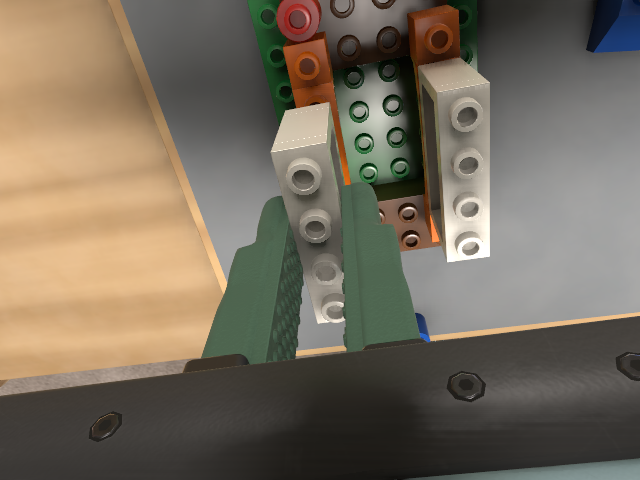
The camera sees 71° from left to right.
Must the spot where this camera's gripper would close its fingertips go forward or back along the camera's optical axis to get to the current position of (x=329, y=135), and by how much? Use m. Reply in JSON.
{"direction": "back", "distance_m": 0.022}

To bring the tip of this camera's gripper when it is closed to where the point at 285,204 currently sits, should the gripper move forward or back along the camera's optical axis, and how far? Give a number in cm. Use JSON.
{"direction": "back", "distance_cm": 2.3}

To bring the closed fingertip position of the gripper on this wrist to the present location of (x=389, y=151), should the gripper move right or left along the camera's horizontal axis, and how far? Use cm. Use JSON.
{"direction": "right", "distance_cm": 3.4}

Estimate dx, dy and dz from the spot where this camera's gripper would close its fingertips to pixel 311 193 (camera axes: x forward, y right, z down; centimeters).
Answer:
(-3.0, -0.3, -0.4)

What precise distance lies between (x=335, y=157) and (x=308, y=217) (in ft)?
0.121

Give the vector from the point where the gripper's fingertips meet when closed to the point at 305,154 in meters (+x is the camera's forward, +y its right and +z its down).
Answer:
(-0.032, -0.005, -0.015)

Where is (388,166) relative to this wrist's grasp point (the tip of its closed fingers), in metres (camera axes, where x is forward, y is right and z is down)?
(0.077, 0.034, -0.029)

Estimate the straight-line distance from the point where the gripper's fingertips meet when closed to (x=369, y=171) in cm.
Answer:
8.6

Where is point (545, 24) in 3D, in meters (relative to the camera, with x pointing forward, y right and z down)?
(0.197, 0.100, -0.095)

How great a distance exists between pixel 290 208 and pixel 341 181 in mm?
36

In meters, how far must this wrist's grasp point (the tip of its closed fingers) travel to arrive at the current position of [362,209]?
0.026

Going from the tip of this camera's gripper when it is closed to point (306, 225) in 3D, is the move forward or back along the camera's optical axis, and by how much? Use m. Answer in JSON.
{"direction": "back", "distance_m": 0.021}

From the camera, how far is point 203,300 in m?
0.302

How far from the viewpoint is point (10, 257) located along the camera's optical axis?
28.8 centimetres

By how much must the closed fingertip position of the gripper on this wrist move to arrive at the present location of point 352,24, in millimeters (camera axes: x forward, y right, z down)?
(24, 12, -77)

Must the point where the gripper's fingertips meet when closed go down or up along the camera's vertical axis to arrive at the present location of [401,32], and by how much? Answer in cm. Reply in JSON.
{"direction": "up", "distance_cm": 7.4}

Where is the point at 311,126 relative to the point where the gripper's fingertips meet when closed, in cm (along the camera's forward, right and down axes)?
(-2.0, -0.3, -2.5)

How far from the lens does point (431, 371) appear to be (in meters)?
0.060

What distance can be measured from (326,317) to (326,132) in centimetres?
6.0

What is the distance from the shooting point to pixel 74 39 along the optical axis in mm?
216
